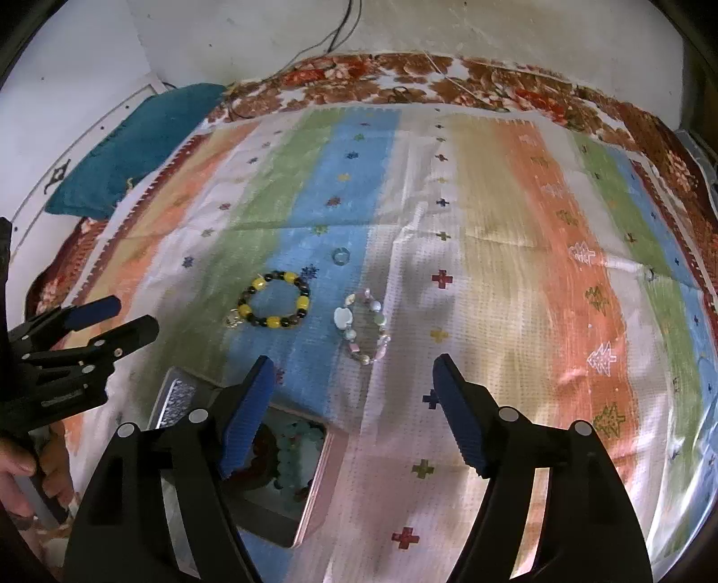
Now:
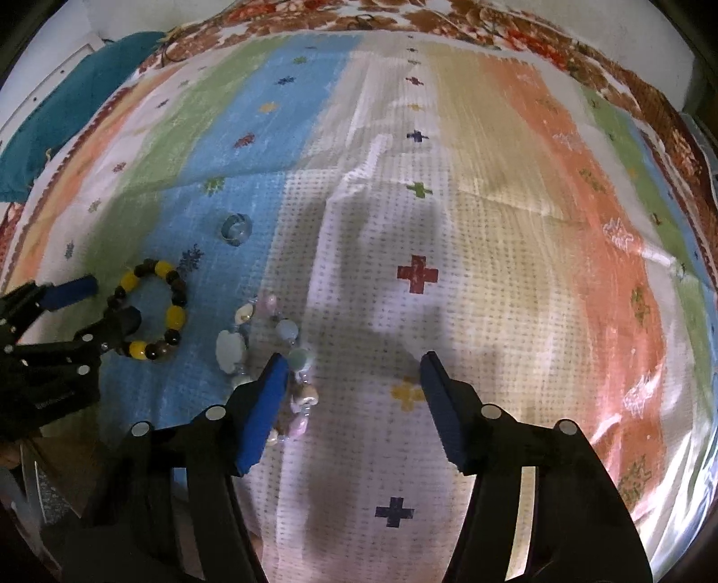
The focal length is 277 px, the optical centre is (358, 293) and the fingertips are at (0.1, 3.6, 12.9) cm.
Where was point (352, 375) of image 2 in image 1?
[409, 327]
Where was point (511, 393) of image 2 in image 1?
[497, 343]
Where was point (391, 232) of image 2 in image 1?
[428, 259]
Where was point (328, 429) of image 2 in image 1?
[396, 355]
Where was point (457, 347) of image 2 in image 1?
[463, 314]
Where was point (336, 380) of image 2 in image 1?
[401, 330]
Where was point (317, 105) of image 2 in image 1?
[378, 178]
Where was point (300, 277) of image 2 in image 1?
[381, 281]
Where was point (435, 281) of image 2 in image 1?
[451, 282]
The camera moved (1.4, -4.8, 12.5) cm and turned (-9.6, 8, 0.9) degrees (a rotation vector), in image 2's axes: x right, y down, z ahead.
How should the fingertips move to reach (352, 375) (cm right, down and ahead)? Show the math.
In image 1: (409, 327)
Lens distortion: small
Corrected for the turn = (409, 327) rotated by (9.6, -8, -0.9) degrees = (370, 280)
Parallax in y = 280 - 375 = -95 px
Pixels from centre = 280 - 293 = -13 px
Depth = (focal length × move down - pixels from centre × move ahead) / parallax = (277 × (-4.8) - (-13) × 12.5) / (-95) = (-1329.6 - (-162.5)) / (-95) = -1167.1 / (-95) = 12.3 cm
Right of the camera ≈ -0.3 cm
Down from the camera ≈ 3.8 cm
Offset = (right, down, depth) - fingertips = (-0.3, 3.8, 12.3) - (0.1, 3.6, 12.9) = (-0.4, 0.2, -0.6) cm
Between the fingers? yes
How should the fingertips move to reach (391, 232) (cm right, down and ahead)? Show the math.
In image 1: (428, 259)
Lens distortion: small
Corrected for the turn = (428, 259) rotated by (9.6, -8, -0.9) degrees = (389, 211)
Parallax in y = 211 - 232 = -21 px
Pixels from centre = 211 - 293 = -82 px
Depth = (focal length × move down - pixels from centre × move ahead) / parallax = (277 × (-4.8) - (-82) × 12.5) / (-21) = (-1329.6 - (-1025)) / (-21) = -304.6 / (-21) = 14.5 cm
Right of the camera = (x - centre x) × depth / focal length = (391 - 358) × 14.5 / 277 = 1.7 cm
Down from the camera = (y - centre y) × depth / focal length = (232 - 293) × 14.5 / 277 = -3.2 cm
Offset = (right, down, depth) - fingertips = (1.7, -3.2, 14.5) - (0.1, 3.6, 12.9) = (1.6, -6.8, 1.6) cm
Between the fingers? no
